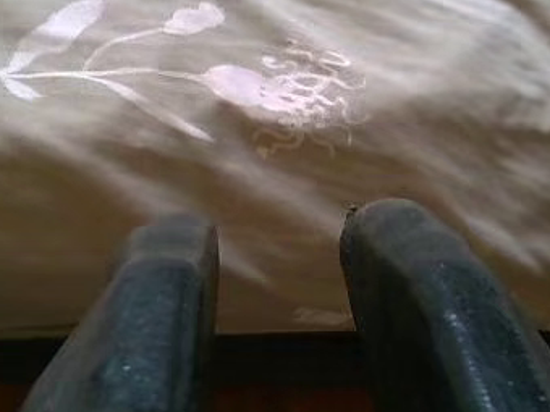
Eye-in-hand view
The spot at (224, 113) — depth?
11.1 inches.
Where along the depth axis is the flower-printed sheet at pixel (230, 88), counting from the camera?
11.1 inches.
What's farther from the viewpoint: the spot at (403, 285) or the spot at (346, 92)?
The spot at (346, 92).
Estimate the distance that separates the flower-printed sheet at pixel (230, 88) and the spot at (346, 92).
2.0 inches.
From the spot at (403, 285), how far is the spot at (463, 157)?
9.2 inches.
Along the viewing direction, how far away is the spot at (547, 37)?
11.8 inches.
Guess how far the spot at (463, 157) is from the lens.
11.6 inches.
